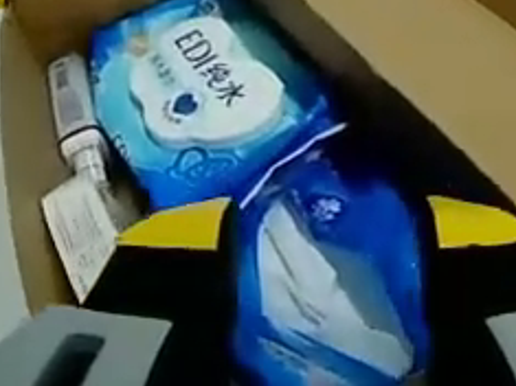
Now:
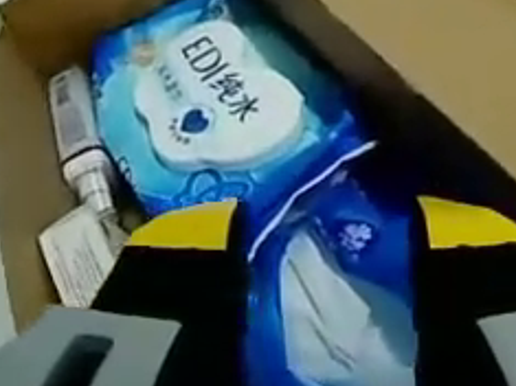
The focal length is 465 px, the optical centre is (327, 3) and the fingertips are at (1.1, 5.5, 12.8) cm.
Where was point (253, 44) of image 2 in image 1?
[240, 39]
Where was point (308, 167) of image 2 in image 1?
[286, 146]
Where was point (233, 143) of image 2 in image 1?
[220, 124]
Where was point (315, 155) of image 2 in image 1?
[292, 135]
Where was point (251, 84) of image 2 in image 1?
[237, 73]
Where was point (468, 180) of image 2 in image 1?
[437, 168]
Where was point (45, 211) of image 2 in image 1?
[46, 180]
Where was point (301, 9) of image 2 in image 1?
[287, 8]
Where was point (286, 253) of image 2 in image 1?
[263, 222]
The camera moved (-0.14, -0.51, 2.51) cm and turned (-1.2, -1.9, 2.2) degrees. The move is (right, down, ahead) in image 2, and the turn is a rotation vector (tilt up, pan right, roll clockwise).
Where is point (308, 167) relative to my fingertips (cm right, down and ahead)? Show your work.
Match in image 1: (286, 146)
Lens distortion: small
Corrected for the turn = (286, 146) rotated by (1.2, 1.9, -2.2) degrees = (307, 136)
Disparity in y = 136 - 167 = -31 px
Pixels from centre = 136 - 3 = 133 px
Depth = (focal length * move down - pixels from centre * move ahead) / disparity = (465 * (-0.51) - 133 * 2.51) / (-31) = (-237.15 - 333.83) / (-31) = -570.98 / (-31) = 18.4 cm
Right of the camera ≈ -0.8 cm
Down from the camera ≈ 6.8 cm
From the fingertips = (right, down, depth) - fingertips = (-0.8, 6.8, 18.4) - (1.1, 5.5, 12.8) = (-1.9, 1.3, 5.6) cm
Between the fingers? no
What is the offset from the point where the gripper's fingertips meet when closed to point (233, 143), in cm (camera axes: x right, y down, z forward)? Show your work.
Match in image 1: (220, 124)
Lens distortion: small
Corrected for the turn = (220, 124) rotated by (1.2, 1.9, -2.2) degrees = (241, 117)
Disparity in y = 117 - 143 = -26 px
Pixels from centre = 117 - 3 = 114 px
Depth = (focal length * move down - pixels from centre * move ahead) / disparity = (465 * (-0.51) - 114 * 2.51) / (-26) = (-237.15 - 286.14) / (-26) = -523.29 / (-26) = 20.1 cm
Right of the camera ≈ -4.2 cm
Down from the camera ≈ 6.4 cm
From the fingertips = (right, down, depth) - fingertips = (-4.2, 6.4, 20.1) - (1.1, 5.5, 12.8) = (-5.3, 0.9, 7.3) cm
Between the fingers? no
